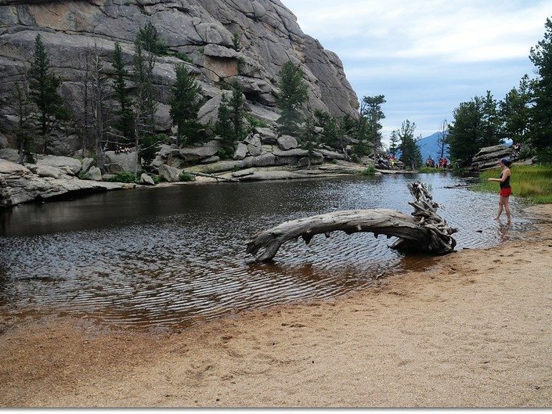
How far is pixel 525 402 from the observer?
3.47 m

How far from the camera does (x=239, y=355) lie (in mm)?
5742

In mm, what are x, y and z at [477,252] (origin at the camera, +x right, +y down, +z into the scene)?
(5501, 1241, 11337)

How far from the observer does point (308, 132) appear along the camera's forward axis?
2253 inches

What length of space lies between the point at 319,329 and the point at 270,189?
95.0 ft

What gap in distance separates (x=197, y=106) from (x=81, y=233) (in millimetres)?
41833

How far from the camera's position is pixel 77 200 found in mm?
30499

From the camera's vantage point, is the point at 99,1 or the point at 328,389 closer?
the point at 328,389

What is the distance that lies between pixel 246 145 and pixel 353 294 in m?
51.0

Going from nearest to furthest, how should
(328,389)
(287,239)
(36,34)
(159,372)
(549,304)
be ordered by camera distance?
(328,389) < (159,372) < (549,304) < (287,239) < (36,34)

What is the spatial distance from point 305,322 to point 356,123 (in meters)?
70.6

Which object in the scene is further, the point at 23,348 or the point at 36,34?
the point at 36,34

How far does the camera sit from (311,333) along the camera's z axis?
6441 mm

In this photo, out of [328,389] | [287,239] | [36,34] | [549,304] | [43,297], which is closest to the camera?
[328,389]

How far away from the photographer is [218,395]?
14.7 feet

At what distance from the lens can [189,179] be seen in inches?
1817

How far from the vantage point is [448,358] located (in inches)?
187

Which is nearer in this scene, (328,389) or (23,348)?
(328,389)

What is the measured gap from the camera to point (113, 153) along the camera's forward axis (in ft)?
165

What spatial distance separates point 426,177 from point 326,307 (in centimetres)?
4629

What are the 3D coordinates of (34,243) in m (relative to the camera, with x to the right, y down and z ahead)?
(-9.23, 1.38, 15.55)

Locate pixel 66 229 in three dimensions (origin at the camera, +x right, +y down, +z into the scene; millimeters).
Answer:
(-9265, 1005, 18037)

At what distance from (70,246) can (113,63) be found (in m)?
52.1
